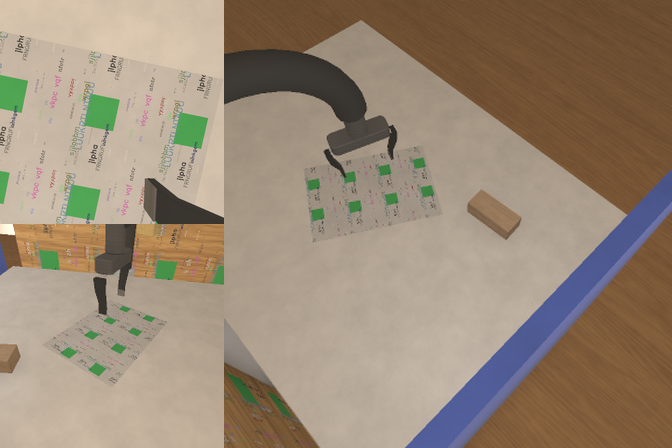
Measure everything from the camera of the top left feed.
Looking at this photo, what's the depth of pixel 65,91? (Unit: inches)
9.7 inches

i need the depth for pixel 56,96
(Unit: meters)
0.244 meters

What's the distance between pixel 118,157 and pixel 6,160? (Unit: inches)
4.1 inches

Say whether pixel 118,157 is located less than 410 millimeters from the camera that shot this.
yes

